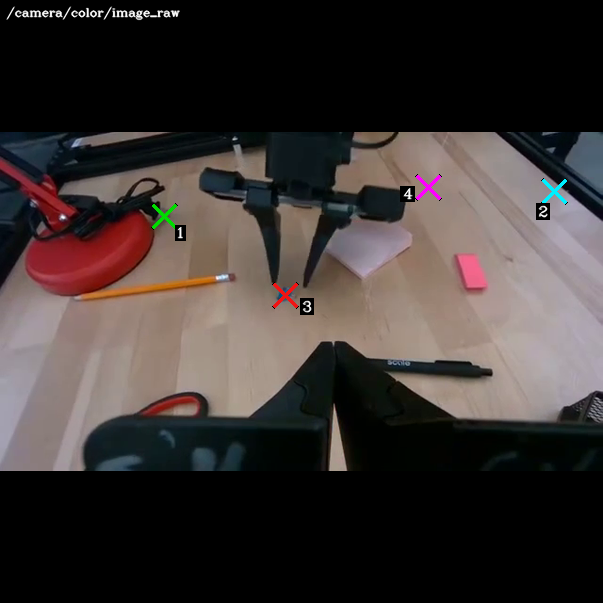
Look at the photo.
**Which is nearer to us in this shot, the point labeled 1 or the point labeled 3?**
The point labeled 3

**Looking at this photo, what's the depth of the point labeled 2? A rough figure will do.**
37 centimetres

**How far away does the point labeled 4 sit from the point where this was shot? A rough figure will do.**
41 centimetres

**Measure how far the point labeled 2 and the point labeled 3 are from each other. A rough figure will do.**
36 centimetres

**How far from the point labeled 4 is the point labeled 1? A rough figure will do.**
37 centimetres

